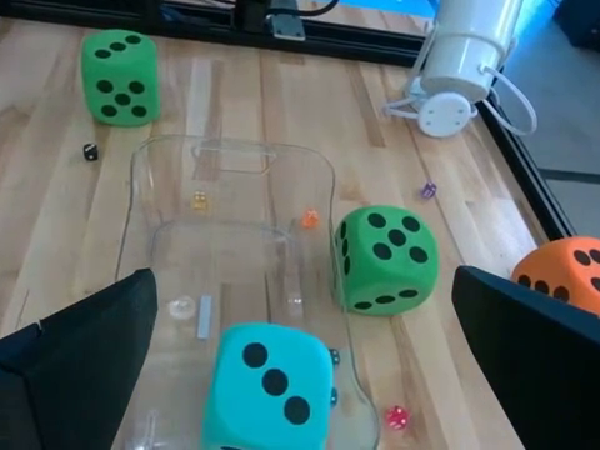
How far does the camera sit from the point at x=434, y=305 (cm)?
around 42 cm
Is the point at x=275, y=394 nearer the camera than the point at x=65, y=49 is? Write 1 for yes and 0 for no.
1
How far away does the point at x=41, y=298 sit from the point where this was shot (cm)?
around 34 cm
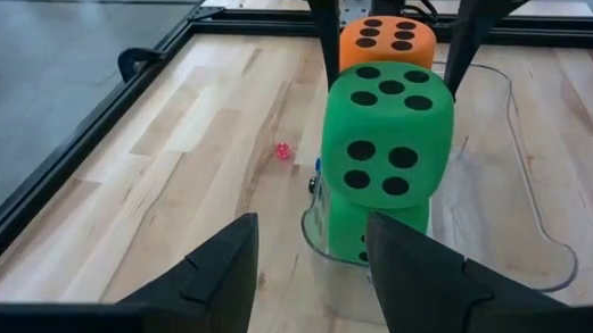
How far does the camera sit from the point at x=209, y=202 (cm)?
around 41 cm
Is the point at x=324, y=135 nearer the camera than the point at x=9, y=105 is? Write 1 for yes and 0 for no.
1
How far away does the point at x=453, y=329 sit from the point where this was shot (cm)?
around 7 cm
